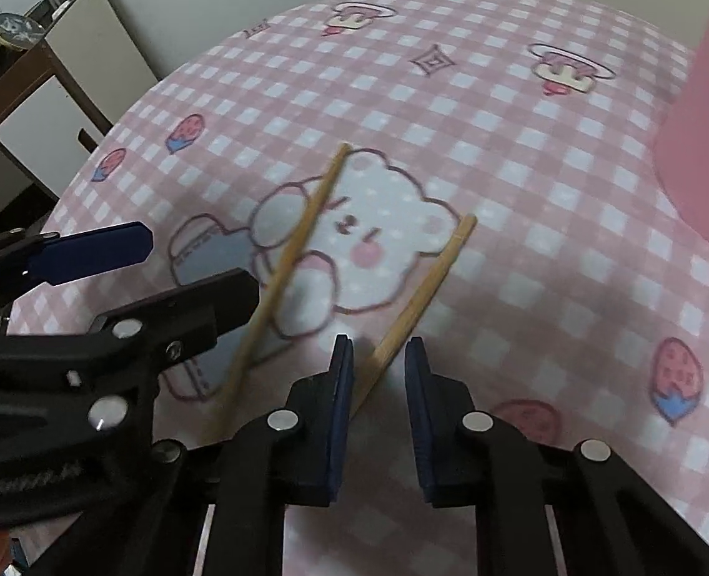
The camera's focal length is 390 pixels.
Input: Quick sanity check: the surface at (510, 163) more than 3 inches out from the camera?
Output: yes
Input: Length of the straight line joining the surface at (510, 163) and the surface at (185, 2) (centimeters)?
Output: around 142.2 centimeters
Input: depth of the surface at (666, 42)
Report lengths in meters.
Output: around 0.161 meters
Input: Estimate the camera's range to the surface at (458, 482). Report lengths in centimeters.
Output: around 6.4 centimeters
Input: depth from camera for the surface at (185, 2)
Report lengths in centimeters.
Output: around 98.4 centimeters
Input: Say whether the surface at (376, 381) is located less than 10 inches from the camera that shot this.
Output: yes
